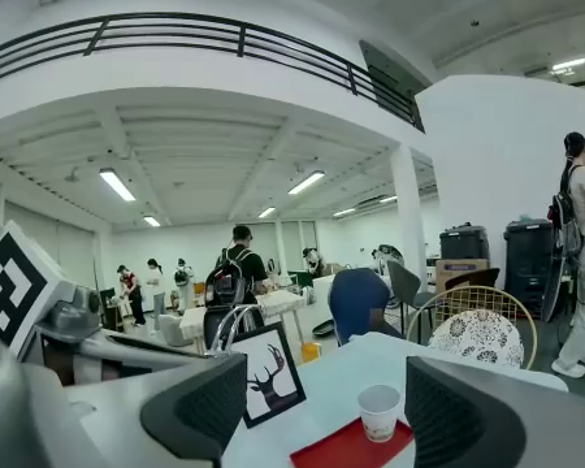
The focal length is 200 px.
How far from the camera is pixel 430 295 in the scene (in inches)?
57.81

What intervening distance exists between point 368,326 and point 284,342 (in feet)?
2.904

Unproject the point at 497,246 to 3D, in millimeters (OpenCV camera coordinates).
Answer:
(2584, 56, 1713)

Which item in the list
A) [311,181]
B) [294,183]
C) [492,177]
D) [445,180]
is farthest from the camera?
[294,183]

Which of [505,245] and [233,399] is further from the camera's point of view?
[505,245]

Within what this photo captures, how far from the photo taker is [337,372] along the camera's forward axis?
44.0cm

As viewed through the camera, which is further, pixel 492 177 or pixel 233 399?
pixel 492 177

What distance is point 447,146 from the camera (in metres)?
2.364

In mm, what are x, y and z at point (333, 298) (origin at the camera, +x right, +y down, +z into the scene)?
(258, 413, 1197)

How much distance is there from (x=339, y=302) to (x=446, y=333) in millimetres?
659

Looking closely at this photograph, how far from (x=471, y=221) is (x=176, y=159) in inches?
167.60

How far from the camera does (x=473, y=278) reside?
117.0cm

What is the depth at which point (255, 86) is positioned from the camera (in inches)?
61.37

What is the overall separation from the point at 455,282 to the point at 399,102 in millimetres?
3188

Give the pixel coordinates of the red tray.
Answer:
(334, 464)

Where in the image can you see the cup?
(378,411)

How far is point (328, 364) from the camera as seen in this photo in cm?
48.5

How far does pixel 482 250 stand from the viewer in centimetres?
164.3

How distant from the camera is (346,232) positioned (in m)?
5.456
